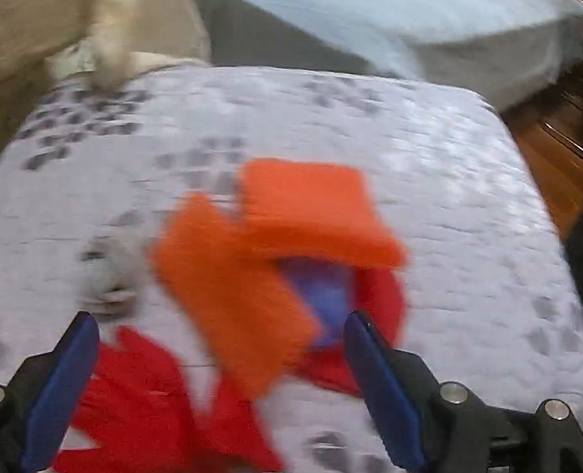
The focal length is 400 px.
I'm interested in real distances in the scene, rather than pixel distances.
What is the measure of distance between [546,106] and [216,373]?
185.9 centimetres

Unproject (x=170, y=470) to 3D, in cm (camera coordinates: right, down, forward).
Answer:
(-6.0, 13.1, 18.2)

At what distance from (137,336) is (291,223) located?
124 millimetres

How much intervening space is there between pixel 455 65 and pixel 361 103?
0.540 m

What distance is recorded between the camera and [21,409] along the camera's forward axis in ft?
0.209

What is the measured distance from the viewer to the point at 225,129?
374 millimetres

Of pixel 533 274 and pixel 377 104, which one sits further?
pixel 377 104

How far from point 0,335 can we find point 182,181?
19.8 cm

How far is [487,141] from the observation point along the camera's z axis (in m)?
0.393

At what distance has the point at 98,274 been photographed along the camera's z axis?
223 mm

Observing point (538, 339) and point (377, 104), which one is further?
point (377, 104)

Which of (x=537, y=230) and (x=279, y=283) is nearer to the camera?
(x=279, y=283)

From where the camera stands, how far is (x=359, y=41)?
64.2 centimetres

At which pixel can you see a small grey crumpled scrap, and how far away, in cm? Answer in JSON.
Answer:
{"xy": [109, 271], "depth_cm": 21.9}

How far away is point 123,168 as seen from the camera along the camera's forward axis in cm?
33.2

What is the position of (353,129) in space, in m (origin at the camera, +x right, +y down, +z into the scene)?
(0.066, -0.107, 0.388)

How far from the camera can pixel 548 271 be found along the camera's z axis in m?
0.294

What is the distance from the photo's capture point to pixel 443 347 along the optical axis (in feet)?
0.830
